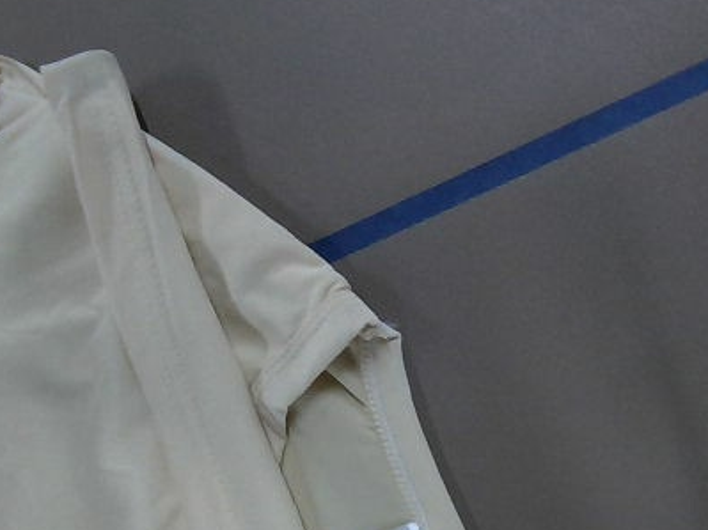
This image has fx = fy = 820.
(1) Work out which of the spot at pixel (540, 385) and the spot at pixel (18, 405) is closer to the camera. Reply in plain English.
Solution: The spot at pixel (540, 385), I think.
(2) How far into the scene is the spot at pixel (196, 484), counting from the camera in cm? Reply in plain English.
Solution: The depth is 30.6cm.
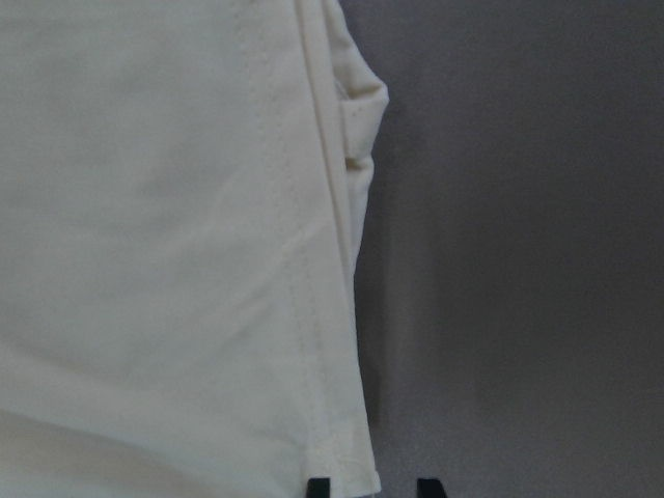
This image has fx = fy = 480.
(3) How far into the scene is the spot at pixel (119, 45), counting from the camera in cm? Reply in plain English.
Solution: The depth is 14.2cm.
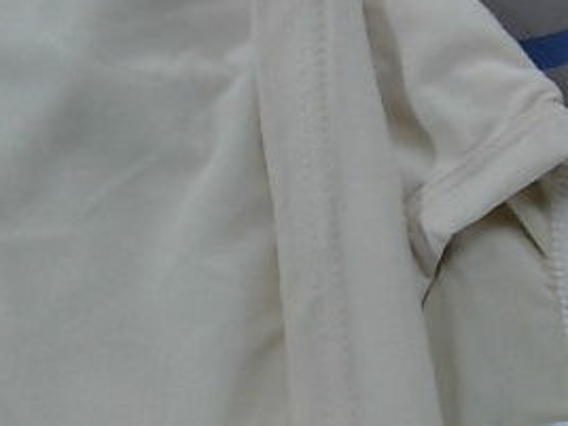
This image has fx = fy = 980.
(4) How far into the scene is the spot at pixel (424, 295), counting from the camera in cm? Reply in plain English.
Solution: The depth is 27.6cm.
